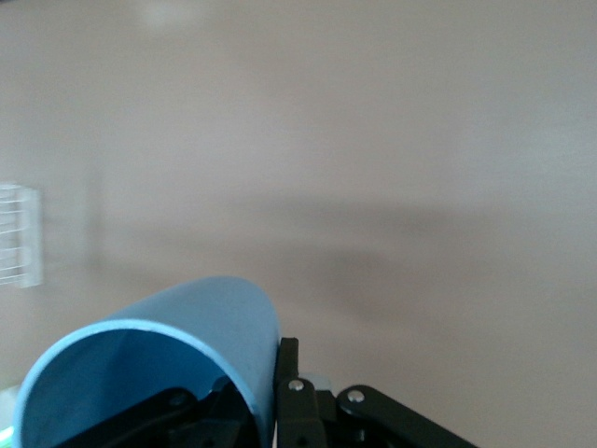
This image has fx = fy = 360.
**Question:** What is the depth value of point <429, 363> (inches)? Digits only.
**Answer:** 17.3

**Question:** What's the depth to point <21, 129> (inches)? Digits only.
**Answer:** 32.8

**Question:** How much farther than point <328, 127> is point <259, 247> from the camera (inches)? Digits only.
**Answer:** 2.8

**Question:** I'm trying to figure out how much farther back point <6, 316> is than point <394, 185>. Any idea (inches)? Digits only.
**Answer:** 20.9

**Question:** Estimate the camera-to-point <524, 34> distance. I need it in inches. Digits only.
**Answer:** 14.2

